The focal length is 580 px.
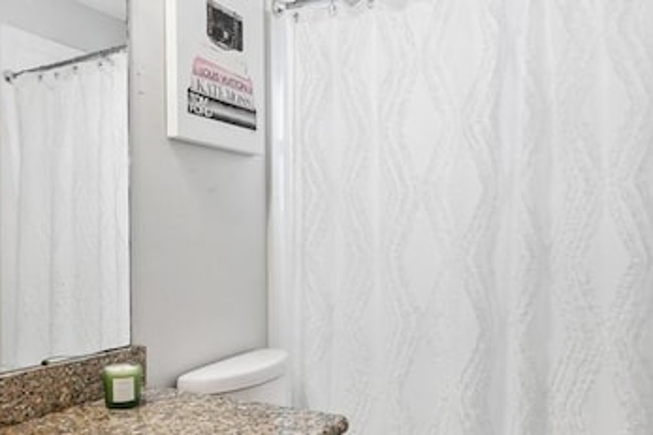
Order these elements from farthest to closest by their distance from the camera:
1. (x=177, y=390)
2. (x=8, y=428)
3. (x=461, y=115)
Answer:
(x=461, y=115)
(x=177, y=390)
(x=8, y=428)

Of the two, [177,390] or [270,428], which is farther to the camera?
[177,390]

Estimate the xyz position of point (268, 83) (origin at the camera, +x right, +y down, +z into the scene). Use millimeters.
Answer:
(-203, -457, 2037)

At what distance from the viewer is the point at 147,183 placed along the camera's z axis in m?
1.50

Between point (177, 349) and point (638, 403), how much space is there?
47.8 inches

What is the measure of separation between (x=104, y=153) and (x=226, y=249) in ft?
1.79

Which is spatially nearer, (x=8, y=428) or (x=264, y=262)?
(x=8, y=428)

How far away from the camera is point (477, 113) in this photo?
66.4 inches

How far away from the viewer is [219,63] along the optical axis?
1.73 metres

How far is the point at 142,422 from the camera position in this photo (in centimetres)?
110

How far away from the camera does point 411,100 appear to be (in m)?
1.79

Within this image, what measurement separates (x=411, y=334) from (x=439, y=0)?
99 centimetres

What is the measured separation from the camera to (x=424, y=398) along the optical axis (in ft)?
5.74

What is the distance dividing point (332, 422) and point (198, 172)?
0.86 m

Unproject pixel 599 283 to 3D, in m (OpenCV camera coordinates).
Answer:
(0.71, 0.18, 1.54)

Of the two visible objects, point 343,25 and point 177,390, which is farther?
point 343,25

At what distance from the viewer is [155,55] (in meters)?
1.53

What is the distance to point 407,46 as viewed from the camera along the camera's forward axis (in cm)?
180

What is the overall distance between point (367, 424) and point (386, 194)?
2.38 ft

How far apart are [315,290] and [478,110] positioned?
2.47ft

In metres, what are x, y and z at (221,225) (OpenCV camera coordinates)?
(-0.32, 0.03, 1.78)

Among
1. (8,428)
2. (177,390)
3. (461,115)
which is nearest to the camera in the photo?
(8,428)

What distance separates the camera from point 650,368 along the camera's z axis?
4.90 ft
